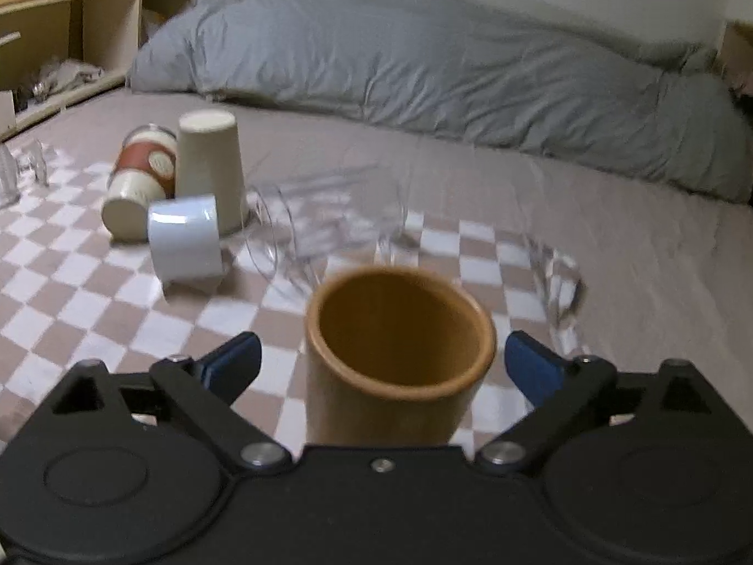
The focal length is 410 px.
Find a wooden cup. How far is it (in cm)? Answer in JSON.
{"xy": [400, 345], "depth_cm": 17.6}
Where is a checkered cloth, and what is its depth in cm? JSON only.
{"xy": [52, 295], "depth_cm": 25.3}
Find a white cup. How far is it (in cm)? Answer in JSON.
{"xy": [183, 228], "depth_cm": 27.5}
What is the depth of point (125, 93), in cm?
88.3
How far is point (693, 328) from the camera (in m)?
0.455
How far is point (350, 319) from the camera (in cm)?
16.5
